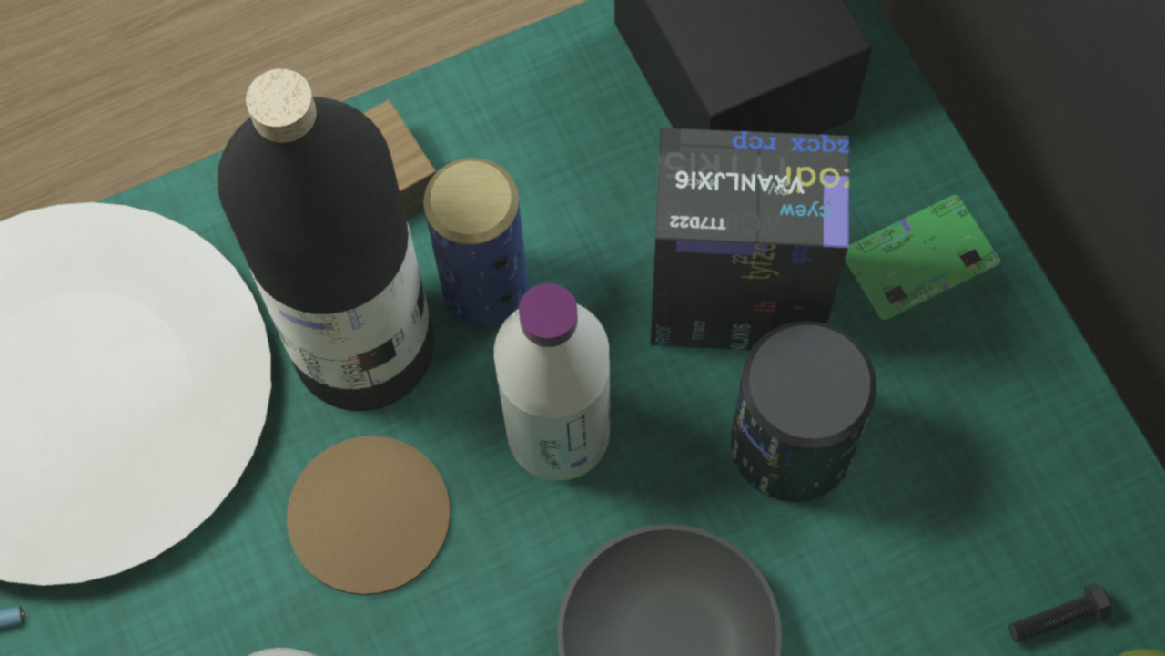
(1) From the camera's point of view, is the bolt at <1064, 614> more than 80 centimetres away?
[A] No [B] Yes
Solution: B
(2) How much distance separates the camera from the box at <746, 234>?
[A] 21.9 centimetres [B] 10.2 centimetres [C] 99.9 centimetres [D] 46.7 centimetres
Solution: C
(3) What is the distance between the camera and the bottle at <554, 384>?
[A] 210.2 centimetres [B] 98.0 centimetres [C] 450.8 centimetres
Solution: B
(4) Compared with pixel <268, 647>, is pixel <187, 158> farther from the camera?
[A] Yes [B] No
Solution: A
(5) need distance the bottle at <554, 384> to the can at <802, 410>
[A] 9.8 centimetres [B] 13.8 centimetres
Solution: B
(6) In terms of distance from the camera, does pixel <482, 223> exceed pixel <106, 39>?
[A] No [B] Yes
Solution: A
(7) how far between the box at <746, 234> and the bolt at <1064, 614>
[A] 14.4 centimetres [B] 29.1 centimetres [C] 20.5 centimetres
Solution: B
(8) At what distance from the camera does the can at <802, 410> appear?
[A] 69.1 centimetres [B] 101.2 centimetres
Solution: B
